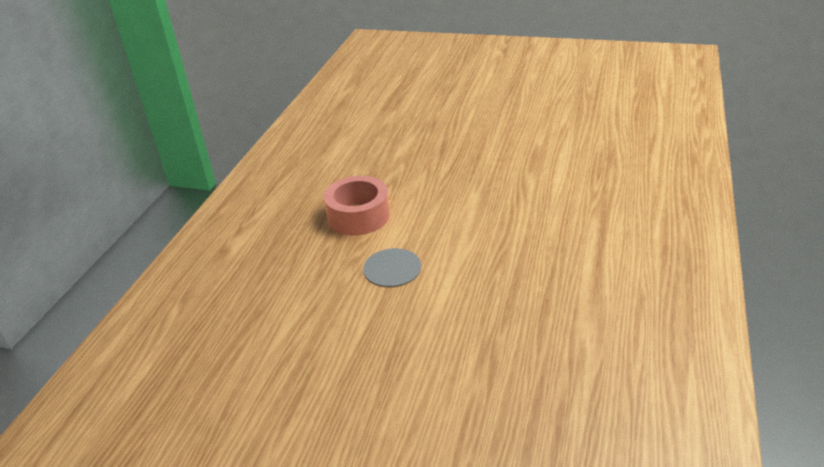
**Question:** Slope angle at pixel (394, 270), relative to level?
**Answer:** about 0 deg

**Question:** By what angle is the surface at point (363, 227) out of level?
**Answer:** about 90 deg

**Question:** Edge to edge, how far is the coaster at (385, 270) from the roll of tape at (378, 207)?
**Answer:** about 5.7 cm

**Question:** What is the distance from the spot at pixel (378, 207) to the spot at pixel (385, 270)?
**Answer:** about 12.4 cm

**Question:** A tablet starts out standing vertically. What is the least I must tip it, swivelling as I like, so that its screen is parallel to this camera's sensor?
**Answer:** about 37 deg

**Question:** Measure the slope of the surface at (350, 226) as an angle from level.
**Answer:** about 90 deg

